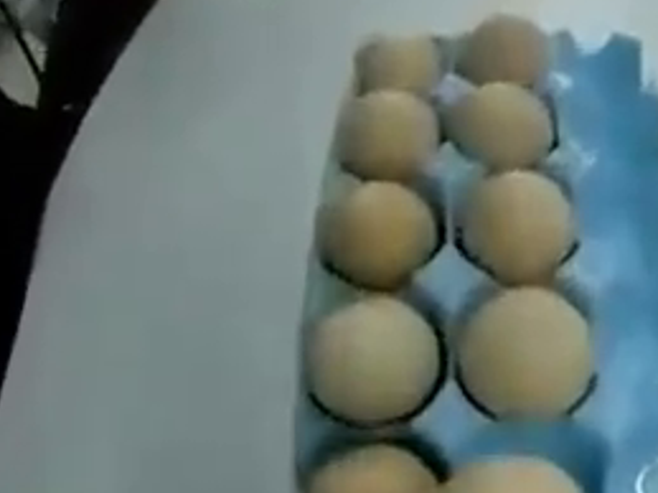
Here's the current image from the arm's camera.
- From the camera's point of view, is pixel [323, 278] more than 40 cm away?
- No
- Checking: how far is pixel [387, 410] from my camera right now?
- About 15.0 cm
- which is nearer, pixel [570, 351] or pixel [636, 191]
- Pixel [570, 351]
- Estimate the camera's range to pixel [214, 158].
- About 29.7 cm
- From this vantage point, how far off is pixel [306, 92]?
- About 30.6 cm
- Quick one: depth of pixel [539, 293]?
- About 14.7 cm
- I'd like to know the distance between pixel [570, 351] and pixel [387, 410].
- About 5.5 cm
